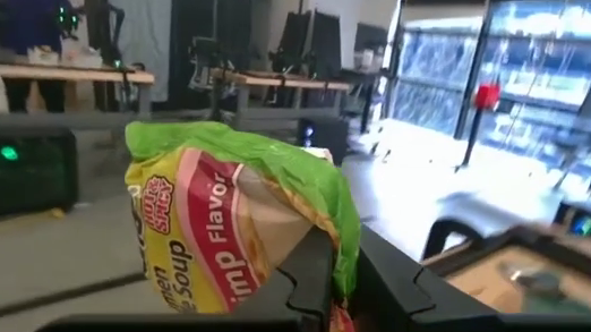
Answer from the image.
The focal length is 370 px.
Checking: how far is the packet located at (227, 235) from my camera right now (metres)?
0.11

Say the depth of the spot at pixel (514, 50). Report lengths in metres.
4.04

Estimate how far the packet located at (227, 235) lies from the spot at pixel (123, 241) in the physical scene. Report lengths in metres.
2.44

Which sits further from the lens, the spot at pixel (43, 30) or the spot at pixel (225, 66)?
spot at pixel (225, 66)

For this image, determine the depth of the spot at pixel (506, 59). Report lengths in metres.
4.12

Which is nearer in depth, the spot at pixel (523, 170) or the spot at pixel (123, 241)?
spot at pixel (123, 241)

